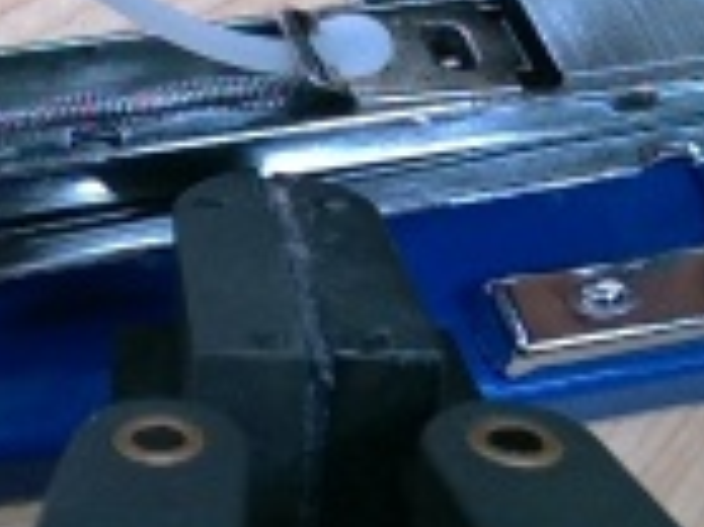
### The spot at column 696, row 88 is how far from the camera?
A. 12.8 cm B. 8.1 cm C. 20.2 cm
A

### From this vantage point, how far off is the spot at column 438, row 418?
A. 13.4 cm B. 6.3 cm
B

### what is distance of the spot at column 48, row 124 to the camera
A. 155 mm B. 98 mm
B

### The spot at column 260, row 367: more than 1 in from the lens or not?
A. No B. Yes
B

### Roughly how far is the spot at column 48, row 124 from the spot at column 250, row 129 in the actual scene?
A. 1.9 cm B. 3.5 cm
A

